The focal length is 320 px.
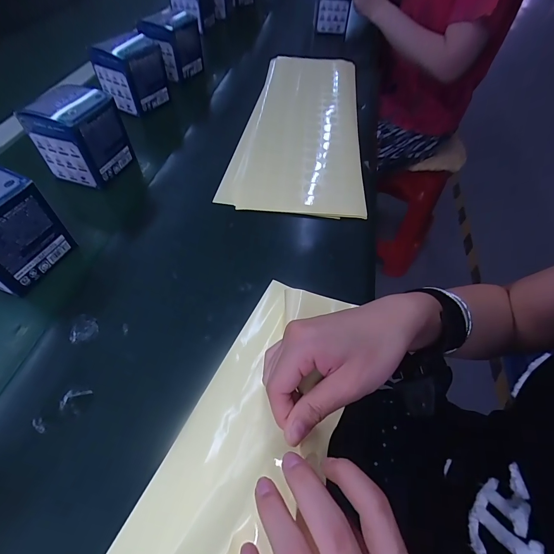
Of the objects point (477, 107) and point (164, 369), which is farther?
point (477, 107)

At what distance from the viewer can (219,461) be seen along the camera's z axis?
242mm

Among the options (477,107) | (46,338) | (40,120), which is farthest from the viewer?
(477,107)

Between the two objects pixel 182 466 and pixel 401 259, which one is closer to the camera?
pixel 182 466

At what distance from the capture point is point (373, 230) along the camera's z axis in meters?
1.25

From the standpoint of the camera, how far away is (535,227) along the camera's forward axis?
1322mm

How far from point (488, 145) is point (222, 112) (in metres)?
0.91

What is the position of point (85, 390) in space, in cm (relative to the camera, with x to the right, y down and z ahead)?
(-16.4, 9.7, 27.2)

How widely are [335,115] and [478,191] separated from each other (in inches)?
37.15

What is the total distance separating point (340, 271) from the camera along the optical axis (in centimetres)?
136.6

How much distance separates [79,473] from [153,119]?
0.54 metres

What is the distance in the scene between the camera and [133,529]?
8.55 inches

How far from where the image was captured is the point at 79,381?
276 millimetres

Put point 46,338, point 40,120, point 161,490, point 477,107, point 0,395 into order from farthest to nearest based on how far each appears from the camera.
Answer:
point 477,107, point 40,120, point 46,338, point 0,395, point 161,490

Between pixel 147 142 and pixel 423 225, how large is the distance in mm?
1069

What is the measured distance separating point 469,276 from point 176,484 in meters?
1.54

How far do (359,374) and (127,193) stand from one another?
43.5 cm

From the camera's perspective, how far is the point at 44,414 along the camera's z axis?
0.853 feet

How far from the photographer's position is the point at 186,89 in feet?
2.07

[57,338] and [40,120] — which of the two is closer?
[57,338]

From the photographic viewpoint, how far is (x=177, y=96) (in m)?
0.61

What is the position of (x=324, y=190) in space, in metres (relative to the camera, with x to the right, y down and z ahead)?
(0.065, -0.117, 0.426)

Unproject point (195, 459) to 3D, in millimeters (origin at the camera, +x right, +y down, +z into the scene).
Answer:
(-63, 140, 245)
